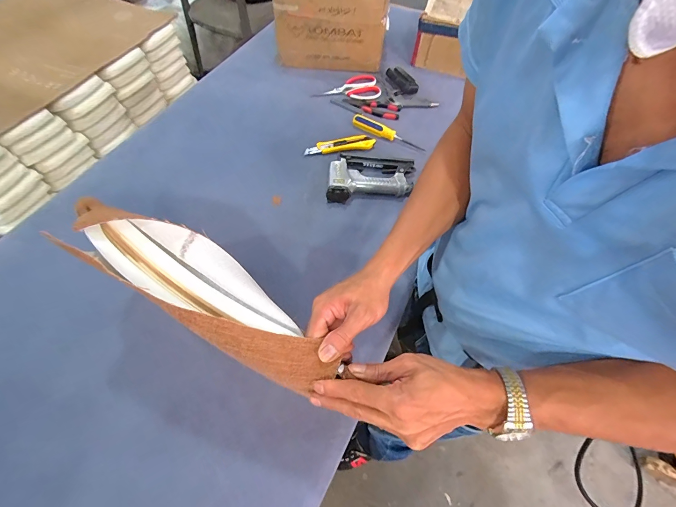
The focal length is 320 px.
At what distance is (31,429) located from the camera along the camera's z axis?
0.454 m

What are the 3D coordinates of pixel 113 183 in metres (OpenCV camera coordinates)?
(-0.478, -0.148, 0.678)

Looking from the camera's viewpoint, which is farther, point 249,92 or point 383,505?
point 383,505

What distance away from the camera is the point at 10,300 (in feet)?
1.770

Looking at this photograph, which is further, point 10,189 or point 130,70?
point 130,70

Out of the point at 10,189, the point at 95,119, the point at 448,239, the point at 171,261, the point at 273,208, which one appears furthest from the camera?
the point at 95,119

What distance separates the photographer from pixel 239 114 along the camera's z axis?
0.830 m

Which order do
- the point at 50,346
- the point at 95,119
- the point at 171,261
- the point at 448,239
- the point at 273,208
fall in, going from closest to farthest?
1. the point at 171,261
2. the point at 448,239
3. the point at 50,346
4. the point at 273,208
5. the point at 95,119

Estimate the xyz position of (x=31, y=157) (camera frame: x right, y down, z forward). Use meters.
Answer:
(-1.151, -0.362, 1.196)

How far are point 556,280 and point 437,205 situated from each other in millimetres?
167

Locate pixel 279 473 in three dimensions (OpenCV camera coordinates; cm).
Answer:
(-8.2, 30.6, 44.4)

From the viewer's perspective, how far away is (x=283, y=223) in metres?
0.664

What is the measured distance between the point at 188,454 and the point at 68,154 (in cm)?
142.2

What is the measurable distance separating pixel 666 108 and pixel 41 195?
5.768 feet

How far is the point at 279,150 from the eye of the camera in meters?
0.777

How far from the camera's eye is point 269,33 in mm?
1029

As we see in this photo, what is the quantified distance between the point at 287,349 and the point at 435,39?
939 mm

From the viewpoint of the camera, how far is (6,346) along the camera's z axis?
50.0cm

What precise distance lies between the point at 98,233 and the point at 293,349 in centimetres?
25.5

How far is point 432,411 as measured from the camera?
0.290 meters

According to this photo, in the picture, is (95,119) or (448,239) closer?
(448,239)

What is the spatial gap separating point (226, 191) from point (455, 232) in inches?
19.63

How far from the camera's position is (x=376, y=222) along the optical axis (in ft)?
2.179
